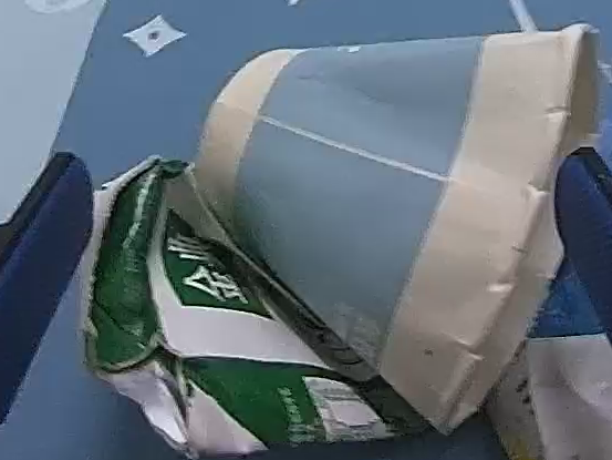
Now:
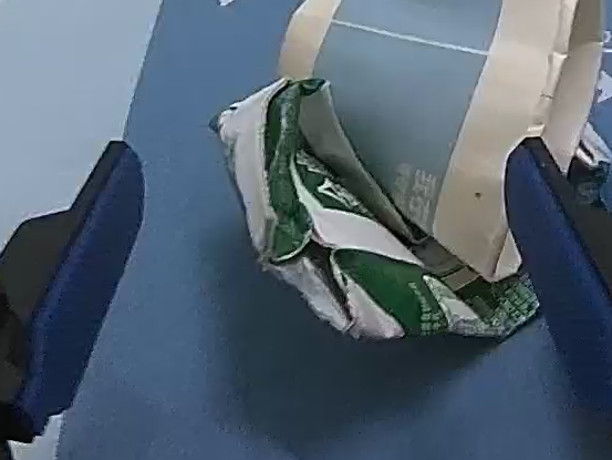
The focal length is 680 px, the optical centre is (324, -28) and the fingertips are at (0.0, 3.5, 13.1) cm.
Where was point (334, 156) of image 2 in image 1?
[216, 241]
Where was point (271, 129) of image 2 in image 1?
[118, 221]
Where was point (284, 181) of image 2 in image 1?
[133, 277]
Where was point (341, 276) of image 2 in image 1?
[187, 387]
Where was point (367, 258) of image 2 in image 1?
[225, 365]
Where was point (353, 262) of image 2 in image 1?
[204, 370]
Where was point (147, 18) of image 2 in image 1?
[70, 69]
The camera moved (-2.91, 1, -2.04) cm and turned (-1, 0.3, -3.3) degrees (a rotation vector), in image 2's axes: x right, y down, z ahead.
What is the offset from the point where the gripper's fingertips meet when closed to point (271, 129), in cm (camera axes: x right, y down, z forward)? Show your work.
Match in image 1: (118, 221)
Lens distortion: too large to triangulate
Depth by eye ≈ 13.4 cm
Right of the camera = (x − centre x) × depth ÷ focal length = (271 − 324) × 13.4 ÷ 680 = -1.0 cm
Down from the camera = (y − centre y) × depth ÷ focal length = (129 − (-28)) × 13.4 ÷ 680 = 3.1 cm
Offset = (right, down, depth) − fingertips = (-1.0, 3.1, 13.4) − (0.0, 3.5, 13.1) = (-1.0, -0.4, 0.3) cm
Would the fingertips close on that exact spot? yes
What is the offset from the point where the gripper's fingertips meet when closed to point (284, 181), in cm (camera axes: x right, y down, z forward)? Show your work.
Match in image 1: (133, 277)
Lens distortion: too large to triangulate
Depth by eye ≈ 12.6 cm
Right of the camera = (x − centre x) × depth ÷ focal length = (284 − 324) × 12.6 ÷ 680 = -0.7 cm
Down from the camera = (y − centre y) × depth ÷ focal length = (181 − (-28)) × 12.6 ÷ 680 = 3.9 cm
Offset = (right, down, depth) − fingertips = (-0.7, 3.9, 12.6) − (0.0, 3.5, 13.1) = (-0.7, 0.4, -0.5) cm
Would the fingertips close on that exact spot? yes
